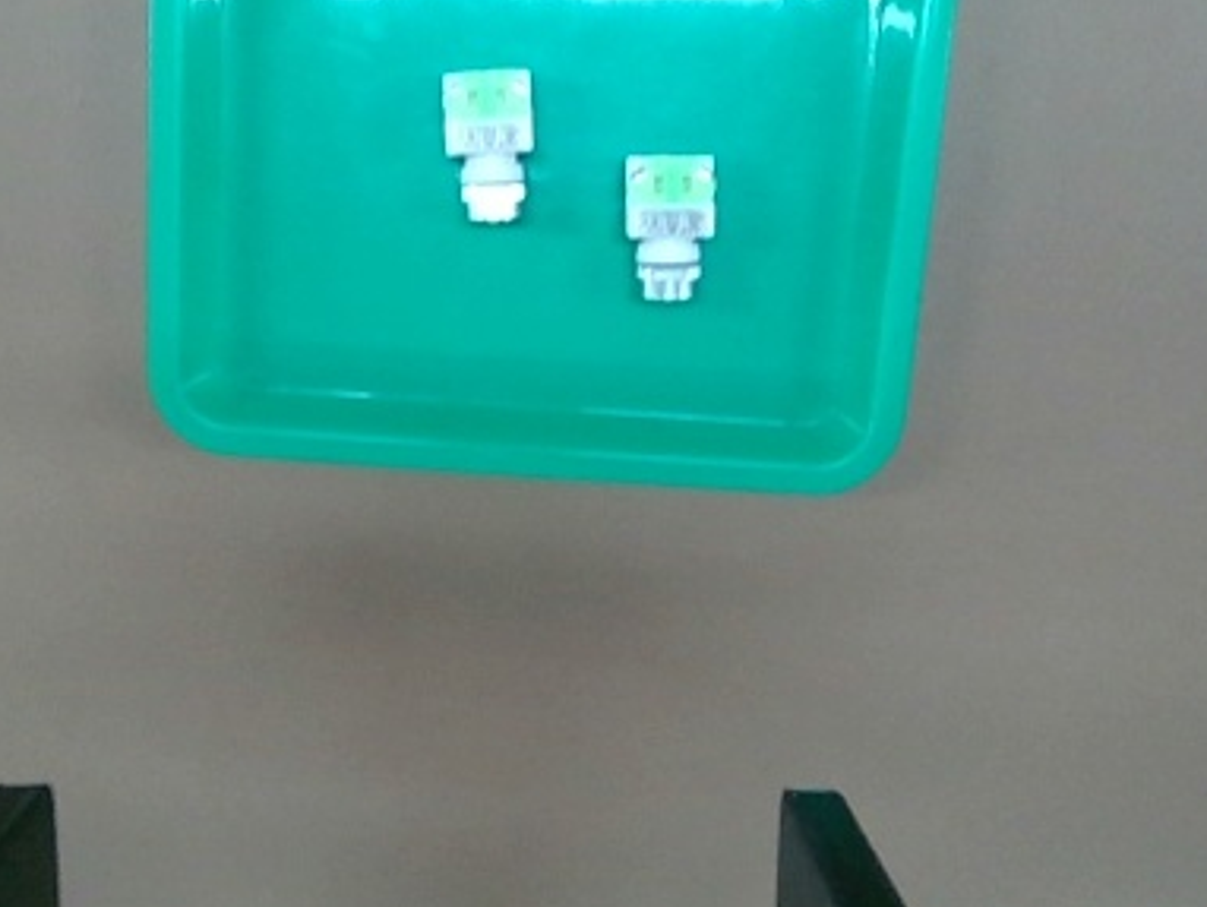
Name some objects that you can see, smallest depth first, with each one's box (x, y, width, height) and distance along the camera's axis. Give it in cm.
white plastic connector: [626, 155, 91, 148], 51.7 cm
white plastic connector: [442, 70, 92, 154], 51.9 cm

